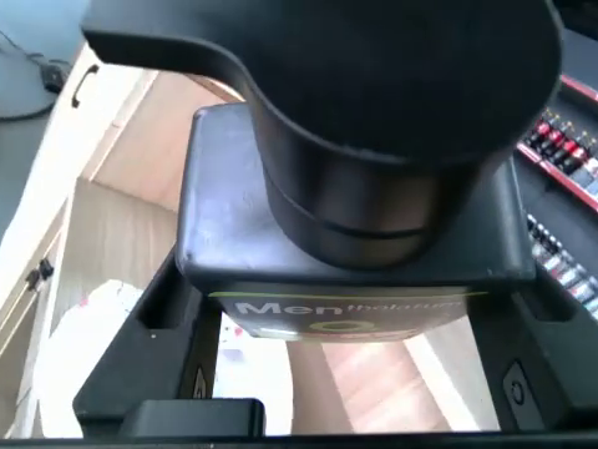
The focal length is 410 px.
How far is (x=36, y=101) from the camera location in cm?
186.5

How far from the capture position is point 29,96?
1.859m

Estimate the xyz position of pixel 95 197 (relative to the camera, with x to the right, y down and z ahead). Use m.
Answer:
(-0.331, -0.044, 0.657)

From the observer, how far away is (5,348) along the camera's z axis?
844mm

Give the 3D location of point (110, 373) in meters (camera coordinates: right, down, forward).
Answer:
(-0.034, 0.027, 0.072)

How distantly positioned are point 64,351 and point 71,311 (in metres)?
0.037

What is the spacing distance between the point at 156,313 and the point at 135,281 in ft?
1.784

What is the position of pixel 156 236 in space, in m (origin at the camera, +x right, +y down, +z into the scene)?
(-0.243, 0.020, 0.692)

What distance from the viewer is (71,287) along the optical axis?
0.508 metres

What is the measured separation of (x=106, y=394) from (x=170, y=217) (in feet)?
2.336

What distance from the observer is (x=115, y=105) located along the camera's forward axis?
2.110 ft

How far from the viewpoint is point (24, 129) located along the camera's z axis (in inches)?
66.98

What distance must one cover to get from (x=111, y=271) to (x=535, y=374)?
0.583m

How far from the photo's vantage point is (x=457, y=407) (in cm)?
36.5

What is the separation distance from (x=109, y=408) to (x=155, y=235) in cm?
66.0

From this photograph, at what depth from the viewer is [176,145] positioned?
707 millimetres

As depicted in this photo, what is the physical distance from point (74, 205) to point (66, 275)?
0.144 m

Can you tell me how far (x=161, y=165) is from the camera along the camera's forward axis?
2.380ft
